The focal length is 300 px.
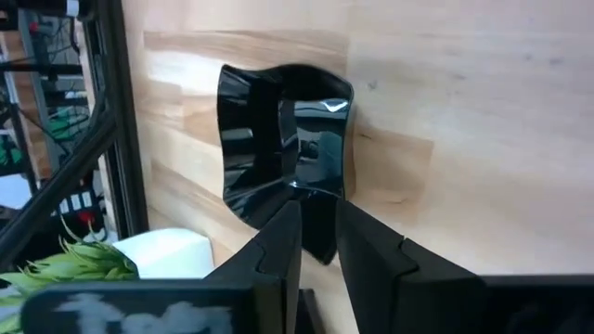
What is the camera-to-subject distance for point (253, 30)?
7.33 inches

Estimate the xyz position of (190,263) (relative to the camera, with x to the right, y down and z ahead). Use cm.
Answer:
(-9.4, 8.9, 27.0)

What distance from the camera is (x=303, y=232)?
0.14 meters

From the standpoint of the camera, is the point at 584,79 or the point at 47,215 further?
the point at 47,215

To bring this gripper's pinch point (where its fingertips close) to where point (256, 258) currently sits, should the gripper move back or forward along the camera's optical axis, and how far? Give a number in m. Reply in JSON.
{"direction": "back", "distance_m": 0.044}

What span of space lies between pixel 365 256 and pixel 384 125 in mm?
81

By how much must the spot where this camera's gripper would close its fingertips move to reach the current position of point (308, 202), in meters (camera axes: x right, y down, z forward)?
(-0.004, 0.001, 0.049)

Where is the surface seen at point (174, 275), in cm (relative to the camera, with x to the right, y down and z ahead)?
(-10.3, 9.4, 25.6)

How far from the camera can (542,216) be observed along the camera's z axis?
0.11 metres

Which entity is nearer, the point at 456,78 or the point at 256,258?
the point at 256,258

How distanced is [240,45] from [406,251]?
17.3cm

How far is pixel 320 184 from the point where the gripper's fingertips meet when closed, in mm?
48

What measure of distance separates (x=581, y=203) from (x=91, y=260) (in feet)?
0.93

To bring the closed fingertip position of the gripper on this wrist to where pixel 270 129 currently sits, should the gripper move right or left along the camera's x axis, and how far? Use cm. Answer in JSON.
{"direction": "left", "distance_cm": 2.4}

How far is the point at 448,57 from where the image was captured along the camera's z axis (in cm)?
11.7

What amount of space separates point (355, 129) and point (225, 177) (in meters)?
0.08

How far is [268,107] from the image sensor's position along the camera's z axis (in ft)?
0.53

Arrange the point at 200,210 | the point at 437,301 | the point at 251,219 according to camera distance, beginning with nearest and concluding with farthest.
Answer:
the point at 437,301 < the point at 251,219 < the point at 200,210

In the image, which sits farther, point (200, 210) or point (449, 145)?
point (200, 210)

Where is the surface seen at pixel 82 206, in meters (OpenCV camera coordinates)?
(-0.972, 0.189, 1.363)

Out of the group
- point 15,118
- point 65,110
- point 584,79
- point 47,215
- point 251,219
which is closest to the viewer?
point 584,79

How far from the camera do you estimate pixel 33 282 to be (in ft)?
0.69

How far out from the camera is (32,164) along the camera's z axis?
45.52 inches

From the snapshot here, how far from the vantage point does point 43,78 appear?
42.03 inches

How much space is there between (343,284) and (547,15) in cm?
15.6

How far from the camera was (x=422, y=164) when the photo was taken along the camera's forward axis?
13.3 cm

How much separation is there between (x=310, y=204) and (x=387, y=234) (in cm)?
8.0
